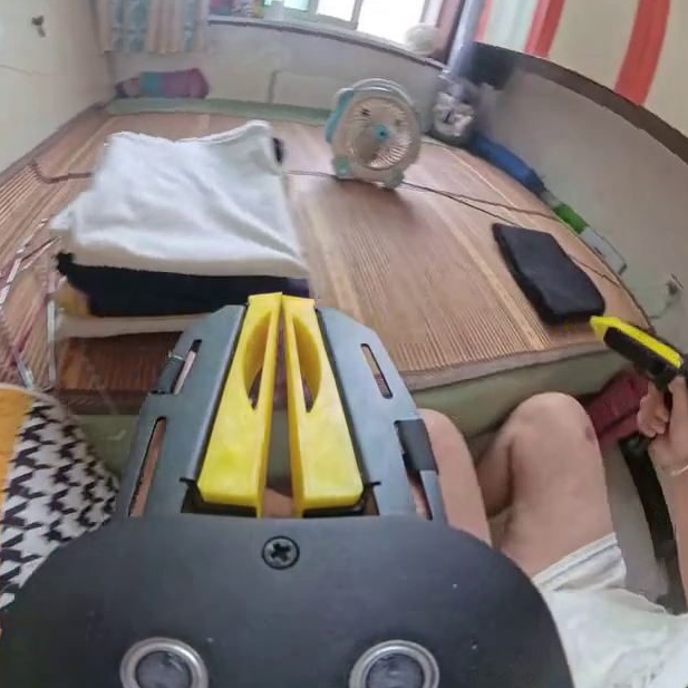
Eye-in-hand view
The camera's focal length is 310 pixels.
What's the camera depth reading for the point at (106, 404) (cm)? A rough figure will do.
32 centimetres
What's the camera depth reading for the point at (301, 133) (cm)? A rough figure will do.
113 centimetres
What's the camera depth reading for the point at (52, 184) (cm)? A rough figure will do.
54 centimetres
What's the camera depth reading for the point at (290, 172) (cm)? A rough figure will do.
83 centimetres
